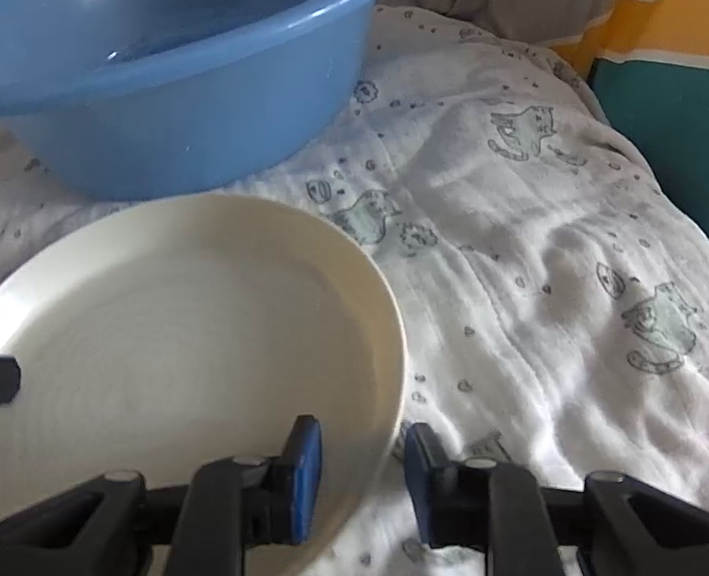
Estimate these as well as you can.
What depth does the camera see the point at (381, 540) at (m)? Format: JSON
Answer: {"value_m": 0.146}
What depth would a depth sensor at the camera report for the point at (131, 31) (m)? Format: JSON
Answer: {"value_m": 0.384}
Measure the point at (131, 31) to the point at (381, 540), straight line. I need it in m. Format: JSON
Answer: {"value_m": 0.392}
hey which is further back, the point at (329, 255) or the point at (319, 34)
Format: JSON
Answer: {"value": "point at (319, 34)"}
At what distance from the camera does the point at (330, 267) appear (m)? Format: JSON
Answer: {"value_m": 0.195}
